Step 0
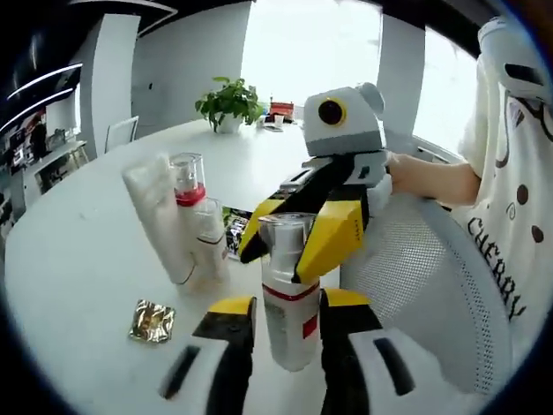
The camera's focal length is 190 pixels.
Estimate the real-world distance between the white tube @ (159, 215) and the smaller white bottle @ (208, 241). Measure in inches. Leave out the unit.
2.6

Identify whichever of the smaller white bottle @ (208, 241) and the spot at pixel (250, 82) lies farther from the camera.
spot at pixel (250, 82)

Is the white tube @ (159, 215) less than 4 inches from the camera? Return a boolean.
False

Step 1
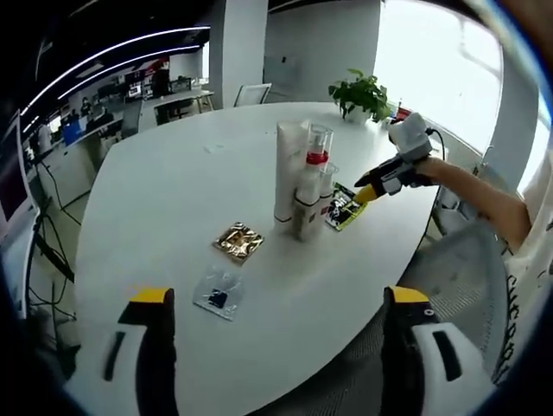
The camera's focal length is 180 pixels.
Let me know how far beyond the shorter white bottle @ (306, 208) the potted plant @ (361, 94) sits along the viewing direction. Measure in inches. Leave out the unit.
21.2

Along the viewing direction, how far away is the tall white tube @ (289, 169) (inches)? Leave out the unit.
8.7

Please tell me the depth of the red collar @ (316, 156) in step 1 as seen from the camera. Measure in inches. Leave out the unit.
9.8

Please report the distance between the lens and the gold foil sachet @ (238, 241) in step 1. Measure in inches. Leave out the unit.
11.3

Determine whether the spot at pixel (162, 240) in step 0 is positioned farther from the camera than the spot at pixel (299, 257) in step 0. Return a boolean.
True

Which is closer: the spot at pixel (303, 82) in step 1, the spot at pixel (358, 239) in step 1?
spot at pixel (358, 239) in step 1

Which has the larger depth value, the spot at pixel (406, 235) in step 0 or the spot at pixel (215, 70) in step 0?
spot at pixel (215, 70) in step 0

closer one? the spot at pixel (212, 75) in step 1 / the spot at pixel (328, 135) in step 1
spot at pixel (328, 135) in step 1

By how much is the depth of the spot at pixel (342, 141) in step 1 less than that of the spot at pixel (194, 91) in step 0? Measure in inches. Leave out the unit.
59.4

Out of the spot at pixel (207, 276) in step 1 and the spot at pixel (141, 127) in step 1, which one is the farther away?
spot at pixel (141, 127) in step 1

